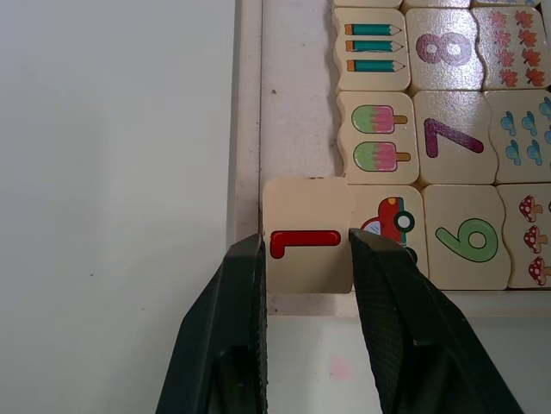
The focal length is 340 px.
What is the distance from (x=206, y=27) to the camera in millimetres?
135

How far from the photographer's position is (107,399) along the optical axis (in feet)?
0.356

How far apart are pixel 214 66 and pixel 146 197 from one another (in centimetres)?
5.6

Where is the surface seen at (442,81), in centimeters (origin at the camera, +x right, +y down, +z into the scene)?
(6.3, -4.7, 12.6)

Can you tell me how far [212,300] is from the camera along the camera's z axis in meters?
0.070

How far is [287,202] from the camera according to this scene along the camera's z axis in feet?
0.335

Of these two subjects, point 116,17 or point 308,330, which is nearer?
point 308,330

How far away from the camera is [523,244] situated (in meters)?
0.116

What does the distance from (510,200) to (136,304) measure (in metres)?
0.135

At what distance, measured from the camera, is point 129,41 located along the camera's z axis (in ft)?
0.437

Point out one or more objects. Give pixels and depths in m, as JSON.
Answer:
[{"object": "car picture tile", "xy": [392, 222], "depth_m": 0.116}, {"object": "flat pale-wood puzzle board", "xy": [252, 103], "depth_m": 0.127}]

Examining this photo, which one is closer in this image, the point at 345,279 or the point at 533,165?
the point at 345,279

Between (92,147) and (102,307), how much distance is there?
0.058 m

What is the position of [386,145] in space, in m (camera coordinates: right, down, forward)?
(0.040, -0.022, 0.121)

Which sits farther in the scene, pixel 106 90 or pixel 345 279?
pixel 106 90

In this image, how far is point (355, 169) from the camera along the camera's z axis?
0.119m

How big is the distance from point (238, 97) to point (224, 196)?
3.8cm

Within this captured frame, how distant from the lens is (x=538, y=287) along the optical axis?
114 mm
